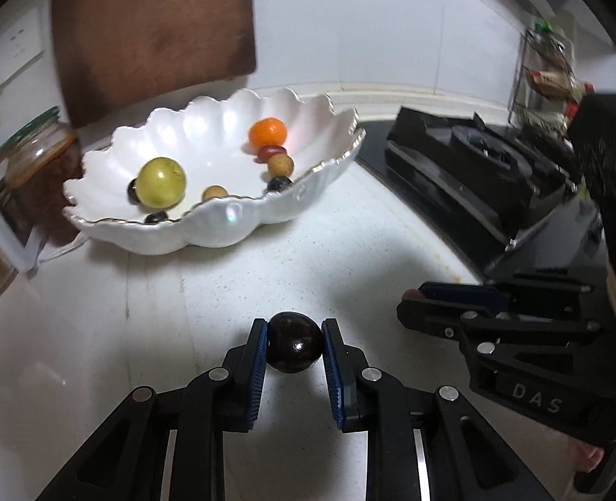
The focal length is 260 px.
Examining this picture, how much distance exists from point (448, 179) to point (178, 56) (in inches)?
13.80

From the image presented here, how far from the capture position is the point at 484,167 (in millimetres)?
224

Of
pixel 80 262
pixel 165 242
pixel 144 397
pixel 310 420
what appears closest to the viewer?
pixel 144 397

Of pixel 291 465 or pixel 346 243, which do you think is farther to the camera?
pixel 346 243

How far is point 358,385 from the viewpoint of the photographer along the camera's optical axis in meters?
0.075

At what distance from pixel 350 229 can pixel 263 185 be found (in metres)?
0.093

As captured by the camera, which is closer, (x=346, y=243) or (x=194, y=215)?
(x=194, y=215)

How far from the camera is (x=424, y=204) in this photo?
229mm

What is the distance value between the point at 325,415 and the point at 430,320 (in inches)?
2.86

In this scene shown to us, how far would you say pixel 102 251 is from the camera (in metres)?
0.190

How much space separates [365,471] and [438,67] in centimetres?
65.4

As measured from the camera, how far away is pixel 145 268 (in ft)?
0.582

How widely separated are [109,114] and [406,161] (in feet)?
1.319

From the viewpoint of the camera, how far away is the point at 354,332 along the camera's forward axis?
147mm

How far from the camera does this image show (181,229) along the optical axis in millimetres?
125

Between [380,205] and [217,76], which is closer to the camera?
[380,205]

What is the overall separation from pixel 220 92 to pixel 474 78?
624 millimetres

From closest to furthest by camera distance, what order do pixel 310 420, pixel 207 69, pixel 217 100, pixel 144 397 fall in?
pixel 144 397
pixel 310 420
pixel 207 69
pixel 217 100

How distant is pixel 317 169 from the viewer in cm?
13.6

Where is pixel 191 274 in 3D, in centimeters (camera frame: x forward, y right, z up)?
(17.5, -8.6, -1.7)

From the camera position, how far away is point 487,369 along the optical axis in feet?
0.228

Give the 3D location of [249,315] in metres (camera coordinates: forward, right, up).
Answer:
(0.154, -0.036, -0.040)

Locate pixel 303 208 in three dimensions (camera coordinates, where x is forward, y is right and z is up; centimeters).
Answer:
(17.9, -0.3, 2.9)
